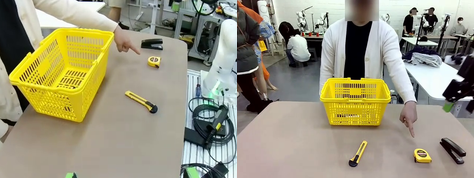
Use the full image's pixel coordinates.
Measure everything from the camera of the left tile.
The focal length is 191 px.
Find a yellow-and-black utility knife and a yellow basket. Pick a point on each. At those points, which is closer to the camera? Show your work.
Yellow-and-black utility knife: at (140, 100), depth ~ 71.1 cm
Yellow basket: at (62, 72), depth ~ 79.4 cm
Comparison: 71.1 < 79.4
Closer to the camera: yellow-and-black utility knife
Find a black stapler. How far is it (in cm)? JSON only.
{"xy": [151, 44], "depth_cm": 95.7}
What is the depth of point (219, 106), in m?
0.913
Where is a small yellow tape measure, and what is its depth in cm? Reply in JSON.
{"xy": [154, 61], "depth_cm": 85.7}
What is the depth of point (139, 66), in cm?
86.3
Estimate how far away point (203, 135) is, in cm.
78.8
